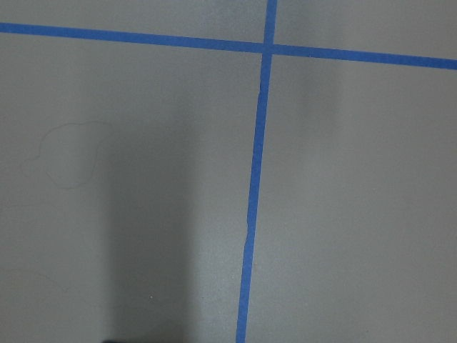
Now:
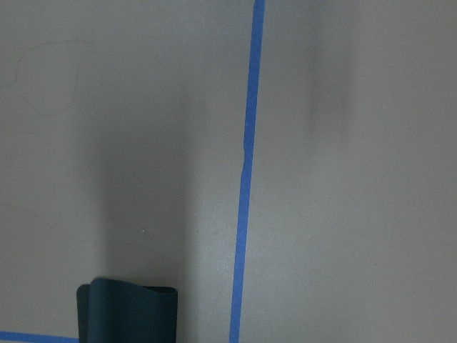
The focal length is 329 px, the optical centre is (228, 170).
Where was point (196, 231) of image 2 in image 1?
[201, 297]
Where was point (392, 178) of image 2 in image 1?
[382, 251]
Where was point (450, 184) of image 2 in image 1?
[434, 257]
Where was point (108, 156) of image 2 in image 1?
[121, 227]
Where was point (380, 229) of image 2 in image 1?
[371, 298]
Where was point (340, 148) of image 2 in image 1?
[335, 224]
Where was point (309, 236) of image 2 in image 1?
[306, 303]
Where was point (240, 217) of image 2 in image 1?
[243, 285]
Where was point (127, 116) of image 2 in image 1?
[140, 191]
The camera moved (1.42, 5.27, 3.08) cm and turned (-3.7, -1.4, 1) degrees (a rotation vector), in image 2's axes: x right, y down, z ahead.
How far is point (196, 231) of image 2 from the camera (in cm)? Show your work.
In image 1: (201, 297)
Lens distortion: small
Without the rotation = (201, 297) rotated by (3.7, 1.4, -1) degrees = (212, 273)
Shift in y = 273 − 231 = 42 px
Pixels from centre = 273 − 170 = 103 px
Depth = (focal length × move down − pixels from centre × move ahead) ÷ shift = (329 × 5.27 − 103 × 3.08) ÷ 42 = (1733.83 − 317.24) ÷ 42 = 1416.59 ÷ 42 = 33.7 cm
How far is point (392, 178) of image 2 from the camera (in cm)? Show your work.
In image 1: (382, 251)
Lens distortion: small
Without the rotation = (382, 251) rotated by (3.7, 1.4, -1) degrees = (391, 227)
Shift in y = 227 − 178 = 49 px
Pixels from centre = 227 − 170 = 57 px
Depth = (focal length × move down − pixels from centre × move ahead) ÷ shift = (329 × 5.27 − 57 × 3.08) ÷ 49 = (1733.83 − 175.56) ÷ 49 = 1558.27 ÷ 49 = 31.8 cm
